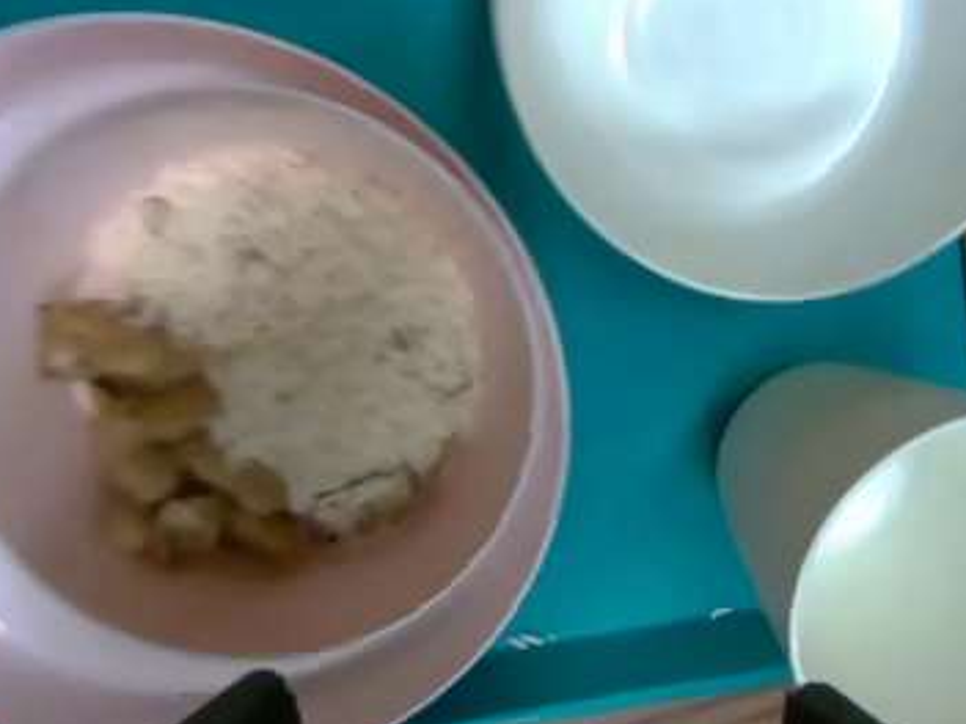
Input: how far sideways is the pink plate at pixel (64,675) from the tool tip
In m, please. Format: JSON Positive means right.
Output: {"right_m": -0.124}
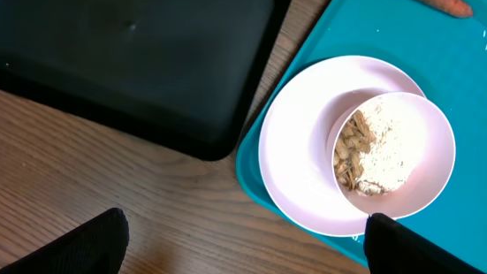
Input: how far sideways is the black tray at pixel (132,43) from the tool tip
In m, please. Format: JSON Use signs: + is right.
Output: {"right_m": -0.112}
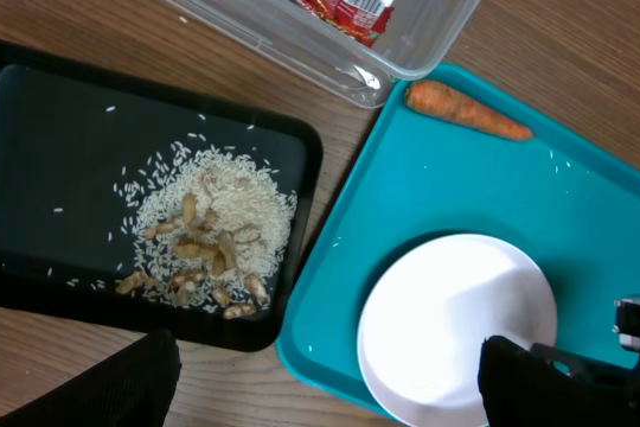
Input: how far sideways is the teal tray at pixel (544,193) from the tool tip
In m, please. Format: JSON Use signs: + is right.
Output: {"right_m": 0.199}
